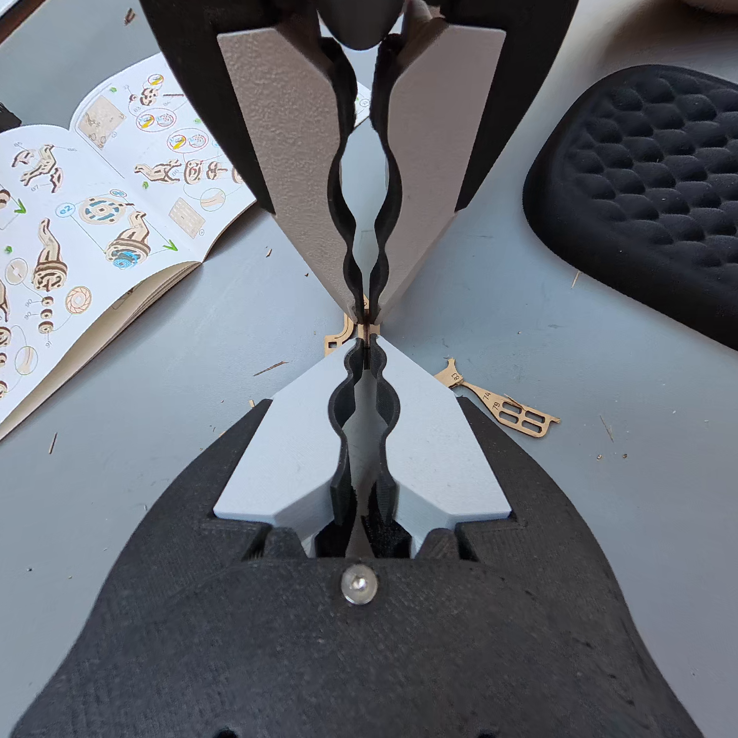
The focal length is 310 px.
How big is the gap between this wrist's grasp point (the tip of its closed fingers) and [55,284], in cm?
16.5

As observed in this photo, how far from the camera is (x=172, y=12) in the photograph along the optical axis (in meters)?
0.064

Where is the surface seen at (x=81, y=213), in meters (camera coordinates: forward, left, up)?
(0.169, 0.157, 0.085)

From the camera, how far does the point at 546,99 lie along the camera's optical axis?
0.189 metres

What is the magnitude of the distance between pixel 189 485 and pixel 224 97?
3.67 inches

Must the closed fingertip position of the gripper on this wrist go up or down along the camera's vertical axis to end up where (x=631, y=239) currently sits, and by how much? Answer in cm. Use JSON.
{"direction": "up", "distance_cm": 4.7}

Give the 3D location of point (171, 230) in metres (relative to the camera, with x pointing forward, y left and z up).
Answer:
(0.181, 0.115, 0.081)

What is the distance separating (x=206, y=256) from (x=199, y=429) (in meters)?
0.098

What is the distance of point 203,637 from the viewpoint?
4.5 centimetres

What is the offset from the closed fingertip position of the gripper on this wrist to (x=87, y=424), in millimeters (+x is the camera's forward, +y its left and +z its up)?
(8, 145, -43)

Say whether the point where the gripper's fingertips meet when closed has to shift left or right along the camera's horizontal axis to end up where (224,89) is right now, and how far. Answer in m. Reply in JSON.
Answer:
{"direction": "left", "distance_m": 0.034}

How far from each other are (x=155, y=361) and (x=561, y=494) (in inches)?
7.38

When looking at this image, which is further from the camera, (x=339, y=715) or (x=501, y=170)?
(x=501, y=170)

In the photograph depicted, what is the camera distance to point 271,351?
164mm

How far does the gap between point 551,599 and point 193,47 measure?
0.131 m

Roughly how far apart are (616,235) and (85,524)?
29.0cm

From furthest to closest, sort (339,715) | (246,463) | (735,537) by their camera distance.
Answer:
(735,537), (246,463), (339,715)

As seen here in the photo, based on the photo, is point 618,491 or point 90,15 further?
point 90,15

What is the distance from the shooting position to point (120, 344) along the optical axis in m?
0.169

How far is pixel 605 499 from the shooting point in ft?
0.460

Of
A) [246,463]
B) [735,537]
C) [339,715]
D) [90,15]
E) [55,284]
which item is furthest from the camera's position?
[90,15]

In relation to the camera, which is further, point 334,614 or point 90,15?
point 90,15

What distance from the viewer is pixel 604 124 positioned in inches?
6.36

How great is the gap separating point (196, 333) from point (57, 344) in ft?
0.213

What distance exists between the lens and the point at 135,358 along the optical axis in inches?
6.57

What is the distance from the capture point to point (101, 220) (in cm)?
17.0

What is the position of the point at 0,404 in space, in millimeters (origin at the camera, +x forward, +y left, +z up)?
(158, 188, -18)
